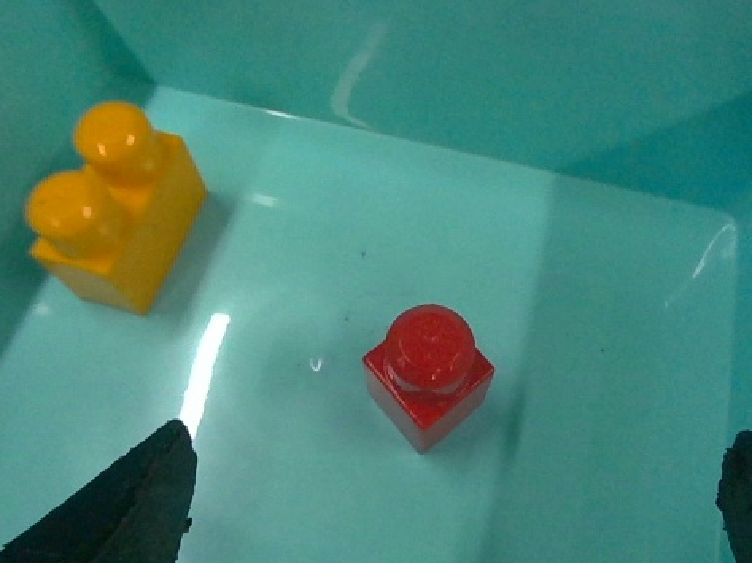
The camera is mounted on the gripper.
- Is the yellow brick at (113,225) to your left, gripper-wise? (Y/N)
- Y
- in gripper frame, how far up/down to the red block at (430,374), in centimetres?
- 4 cm down
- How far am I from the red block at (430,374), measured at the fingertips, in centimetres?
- About 8 cm
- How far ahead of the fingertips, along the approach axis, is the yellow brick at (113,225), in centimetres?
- About 12 cm
